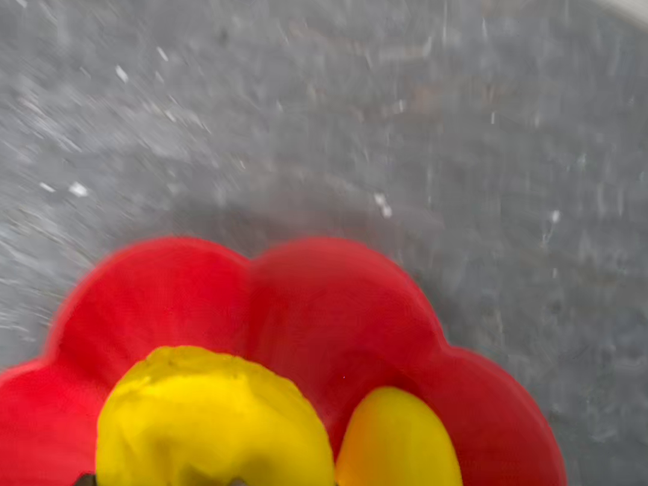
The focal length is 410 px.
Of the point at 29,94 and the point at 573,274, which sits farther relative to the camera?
the point at 573,274

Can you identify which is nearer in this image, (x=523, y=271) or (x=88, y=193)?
(x=88, y=193)

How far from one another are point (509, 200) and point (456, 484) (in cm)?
16.9

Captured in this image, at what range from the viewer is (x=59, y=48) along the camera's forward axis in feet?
0.663

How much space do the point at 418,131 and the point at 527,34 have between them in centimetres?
11.3

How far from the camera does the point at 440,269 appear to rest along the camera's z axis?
10.09 inches

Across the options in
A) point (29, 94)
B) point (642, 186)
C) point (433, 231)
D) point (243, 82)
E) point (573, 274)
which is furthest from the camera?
point (642, 186)

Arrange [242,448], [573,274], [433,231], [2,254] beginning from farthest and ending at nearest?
[573,274] > [433,231] > [2,254] > [242,448]

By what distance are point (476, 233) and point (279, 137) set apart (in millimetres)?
128

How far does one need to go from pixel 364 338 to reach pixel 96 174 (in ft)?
0.505

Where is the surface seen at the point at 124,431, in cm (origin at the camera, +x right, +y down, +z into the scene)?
(-4.0, 3.6, 7.3)

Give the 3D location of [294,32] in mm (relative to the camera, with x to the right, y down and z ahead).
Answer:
(-21, -122, 260)

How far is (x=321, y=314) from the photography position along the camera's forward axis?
0.579 feet

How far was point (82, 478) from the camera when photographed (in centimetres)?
7.1

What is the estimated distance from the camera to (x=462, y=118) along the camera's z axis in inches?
11.34

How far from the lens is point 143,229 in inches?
7.75

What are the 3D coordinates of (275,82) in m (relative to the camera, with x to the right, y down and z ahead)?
(-0.031, -0.090, 0.247)

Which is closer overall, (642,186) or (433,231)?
(433,231)

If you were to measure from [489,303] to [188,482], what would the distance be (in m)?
0.221

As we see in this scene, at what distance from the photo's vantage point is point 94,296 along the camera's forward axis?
0.441 ft

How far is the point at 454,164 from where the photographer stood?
0.277 metres

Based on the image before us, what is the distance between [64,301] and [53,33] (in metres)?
0.144

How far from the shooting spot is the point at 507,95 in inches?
12.00
